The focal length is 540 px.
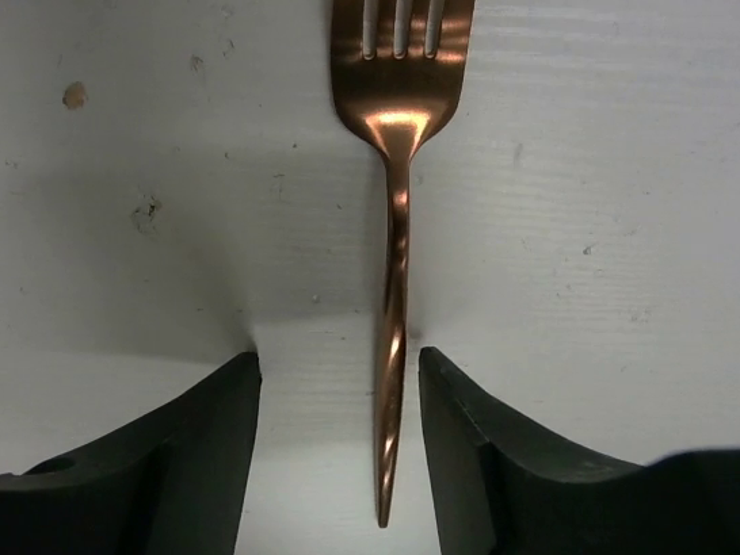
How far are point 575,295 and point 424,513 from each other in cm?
11.0

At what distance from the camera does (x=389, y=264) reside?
0.130 meters

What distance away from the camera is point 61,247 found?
0.116 metres

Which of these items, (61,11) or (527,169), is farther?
(527,169)

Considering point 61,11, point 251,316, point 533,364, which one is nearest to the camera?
point 61,11

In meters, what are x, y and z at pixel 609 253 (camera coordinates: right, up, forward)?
(0.062, 0.006, 0.141)

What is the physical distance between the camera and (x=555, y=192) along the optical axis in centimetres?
12.7

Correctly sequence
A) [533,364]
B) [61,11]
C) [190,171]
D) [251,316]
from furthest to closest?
[533,364] > [251,316] > [190,171] > [61,11]

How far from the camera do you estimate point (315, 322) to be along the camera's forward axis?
0.140 metres

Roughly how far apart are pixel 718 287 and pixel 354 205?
11.0 centimetres

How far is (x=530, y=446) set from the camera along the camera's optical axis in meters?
0.079

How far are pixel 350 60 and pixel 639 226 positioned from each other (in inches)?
3.34

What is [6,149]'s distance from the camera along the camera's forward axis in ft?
0.336

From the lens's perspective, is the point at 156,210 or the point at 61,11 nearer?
the point at 61,11

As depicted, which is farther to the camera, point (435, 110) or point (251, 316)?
point (251, 316)

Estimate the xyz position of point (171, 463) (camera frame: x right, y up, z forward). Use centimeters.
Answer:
(-2.9, -2.7, 7.6)

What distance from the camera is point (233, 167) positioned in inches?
4.39

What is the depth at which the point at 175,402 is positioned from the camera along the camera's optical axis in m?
0.101

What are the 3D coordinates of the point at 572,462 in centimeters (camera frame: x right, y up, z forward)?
(2.7, -2.4, 7.0)

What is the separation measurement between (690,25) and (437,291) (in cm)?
7.8

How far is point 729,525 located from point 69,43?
0.112 meters

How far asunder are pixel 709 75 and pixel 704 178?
0.026 metres

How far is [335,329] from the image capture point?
142mm
